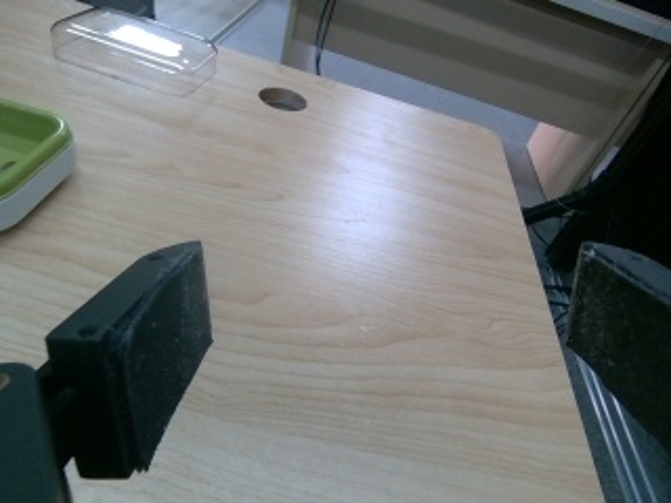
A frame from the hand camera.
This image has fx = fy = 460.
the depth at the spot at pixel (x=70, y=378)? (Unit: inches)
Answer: 2.6 in
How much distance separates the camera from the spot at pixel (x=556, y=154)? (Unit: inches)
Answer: 61.4 in
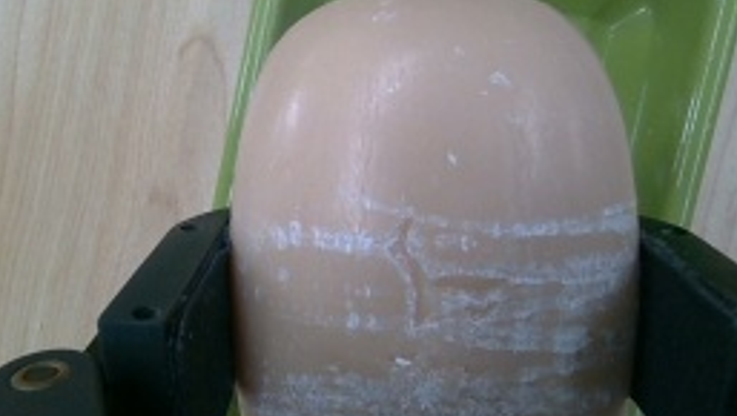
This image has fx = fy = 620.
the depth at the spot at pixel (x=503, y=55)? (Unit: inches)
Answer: 2.9 in
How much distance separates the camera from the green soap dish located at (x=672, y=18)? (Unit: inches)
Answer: 5.0 in
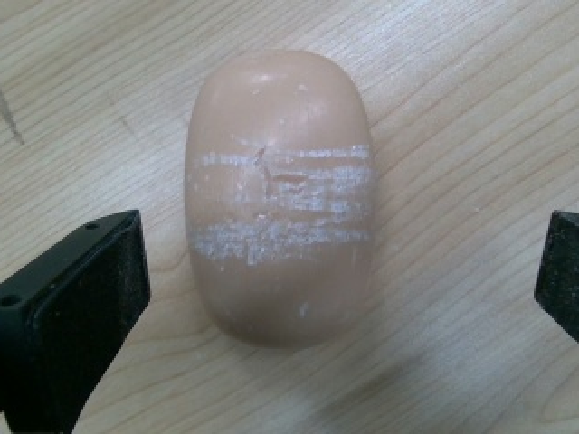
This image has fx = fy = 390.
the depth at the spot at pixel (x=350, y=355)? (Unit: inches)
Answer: 5.5 in
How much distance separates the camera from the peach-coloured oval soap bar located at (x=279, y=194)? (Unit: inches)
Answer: 4.2 in
